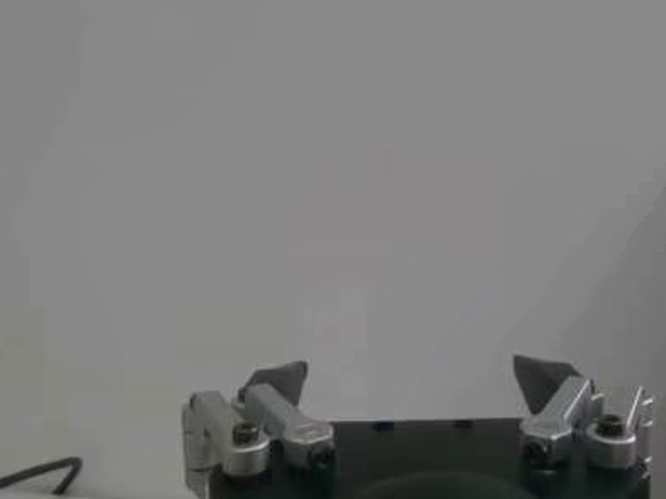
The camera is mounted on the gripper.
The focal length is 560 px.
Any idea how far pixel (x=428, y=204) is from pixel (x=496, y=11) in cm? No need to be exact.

22 centimetres

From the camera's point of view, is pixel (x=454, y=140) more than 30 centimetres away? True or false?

true

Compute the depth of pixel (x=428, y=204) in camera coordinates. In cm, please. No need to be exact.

57 centimetres

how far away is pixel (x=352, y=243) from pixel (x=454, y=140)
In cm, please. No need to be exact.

15 centimetres

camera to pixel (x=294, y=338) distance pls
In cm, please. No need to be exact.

56 centimetres

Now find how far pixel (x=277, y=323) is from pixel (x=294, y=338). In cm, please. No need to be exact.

2 centimetres

